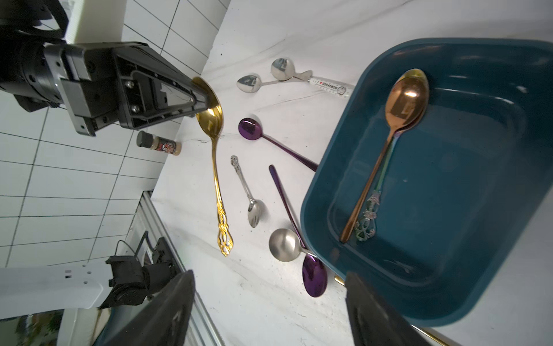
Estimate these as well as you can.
The small gold spoon located at column 210, row 117 is staying where it is; to get the purple spoon located at column 314, row 270 there, must it go farther from the camera or closer to it?
1. closer
2. farther
-> 1.
Determine whether the purple spoon located at column 314, row 270 lies to the right or left of the gripper in image coordinates.
1. right
2. left
-> 1.
In relation to the purple spoon located at column 314, row 270, is the small gold spoon located at column 210, row 117 right or left in the image?
1. right
2. left
-> 2.
In the camera frame, which vertical direction should the end effector take to avoid the small gold spoon located at column 210, row 117: down or up?
1. up
2. down
-> 2.
In the image, is the small gold spoon located at column 210, row 117 up or down from the purple spoon located at column 314, row 270?
1. down
2. up
-> 2.
